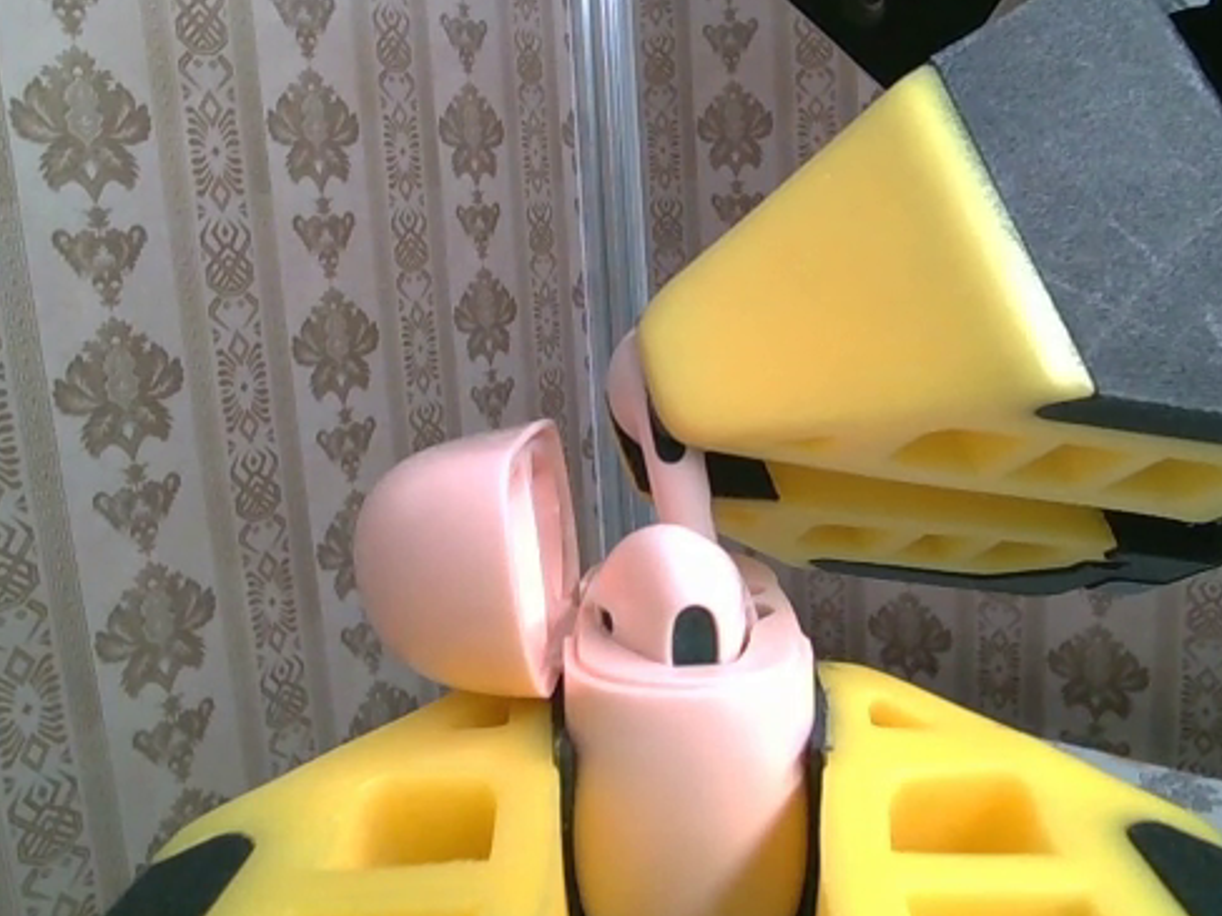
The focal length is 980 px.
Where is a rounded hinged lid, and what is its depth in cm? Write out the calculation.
Location: (462, 560)
Endpoints: (452, 443), (483, 692)
Apparent size = √((483 - 452)² + (692 - 443)²) = 251 px
Physical size ≈ 2.0 cm
Depth = focal length × physical size / apparent size = 980 × 2.0 / 251 = 7.8 cm
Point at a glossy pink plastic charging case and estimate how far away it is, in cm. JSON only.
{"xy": [683, 779], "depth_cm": 7.0}
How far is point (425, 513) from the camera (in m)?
0.076
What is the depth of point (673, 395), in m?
0.097
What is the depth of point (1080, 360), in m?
0.082
